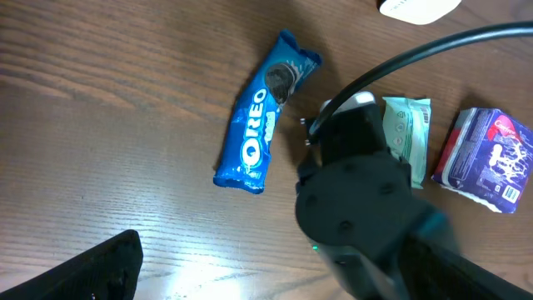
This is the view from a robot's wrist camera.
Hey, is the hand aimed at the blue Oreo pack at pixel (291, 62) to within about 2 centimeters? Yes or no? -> no
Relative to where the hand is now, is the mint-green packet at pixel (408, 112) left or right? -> right
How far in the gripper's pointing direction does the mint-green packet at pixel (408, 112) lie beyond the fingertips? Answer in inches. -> ~10.7 inches
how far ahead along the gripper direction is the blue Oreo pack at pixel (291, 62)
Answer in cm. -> ~24.5 centimeters
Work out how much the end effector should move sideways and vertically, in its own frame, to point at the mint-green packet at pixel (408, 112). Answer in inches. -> right by 7.3 inches; down by 1.5 inches
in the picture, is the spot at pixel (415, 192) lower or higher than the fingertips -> higher
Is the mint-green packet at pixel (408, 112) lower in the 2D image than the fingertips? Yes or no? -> no
